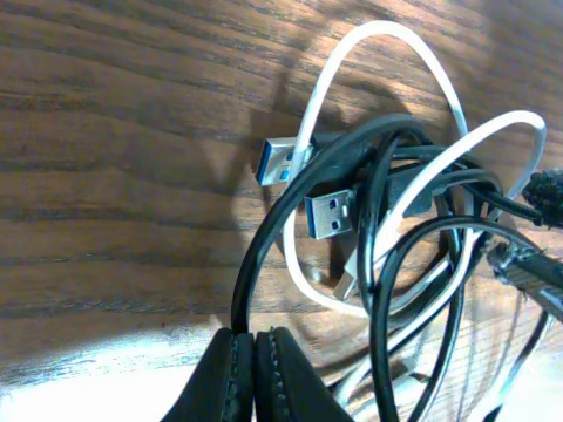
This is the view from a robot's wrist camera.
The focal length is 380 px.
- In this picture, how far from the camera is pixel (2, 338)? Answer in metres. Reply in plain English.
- Along the camera's viewing axis, pixel (2, 338) is 0.075 metres out.
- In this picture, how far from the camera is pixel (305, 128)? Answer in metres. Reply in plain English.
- Along the camera's viewing axis, pixel (305, 128) is 0.101 metres out.
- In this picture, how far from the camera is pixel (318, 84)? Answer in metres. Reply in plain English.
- Along the camera's viewing axis, pixel (318, 84) is 0.104 metres out.
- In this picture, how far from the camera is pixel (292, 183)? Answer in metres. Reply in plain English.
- Along the camera's viewing axis, pixel (292, 183) is 0.098 metres out.
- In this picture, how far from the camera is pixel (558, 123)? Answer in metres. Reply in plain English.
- Along the camera's viewing axis, pixel (558, 123) is 0.191 metres out.
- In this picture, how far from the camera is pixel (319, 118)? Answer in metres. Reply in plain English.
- Along the camera's viewing axis, pixel (319, 118) is 0.110 metres out.
